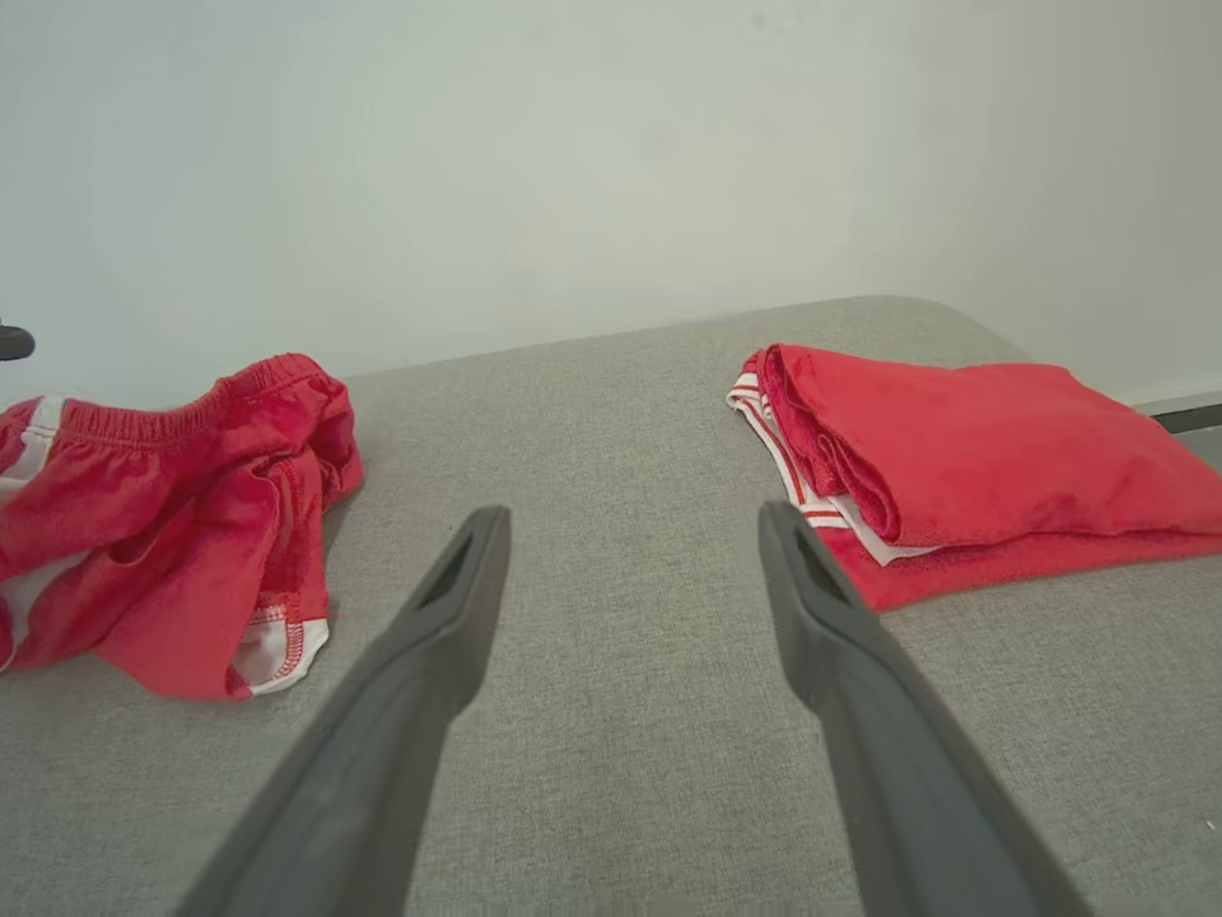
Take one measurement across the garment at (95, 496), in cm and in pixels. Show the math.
Physical size ≈ 11.6 cm
Endpoints: (78, 399), (126, 674)
Size in pixels = √((126 - 78)² + (674 - 399)²) = 279 px
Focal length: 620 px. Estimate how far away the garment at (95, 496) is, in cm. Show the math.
Distance from the camera = focal length · physical size / size in pixels = 620 · 11.6 / 279 = 25.8 cm
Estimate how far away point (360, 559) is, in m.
0.30
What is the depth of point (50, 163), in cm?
51.6
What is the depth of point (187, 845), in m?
0.21
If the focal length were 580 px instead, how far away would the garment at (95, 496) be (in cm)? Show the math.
Distance from the camera = focal length · physical size / size in pixels = 580 · 11.6 / 279 = 24.1 cm
